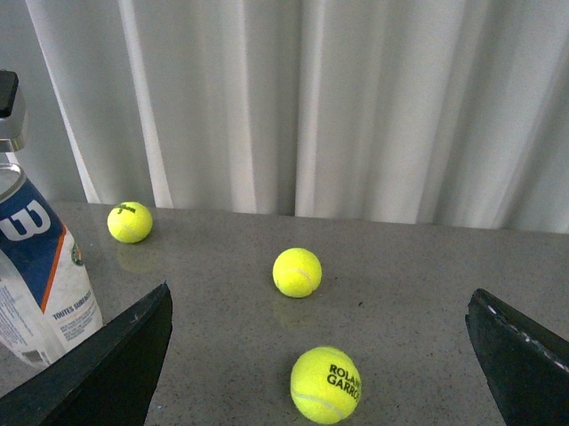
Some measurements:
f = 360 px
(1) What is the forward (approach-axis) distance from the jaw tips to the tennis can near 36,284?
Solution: around 12.8 cm
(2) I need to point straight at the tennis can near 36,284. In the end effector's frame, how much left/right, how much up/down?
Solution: 19.7 cm to the left, 10.7 cm down
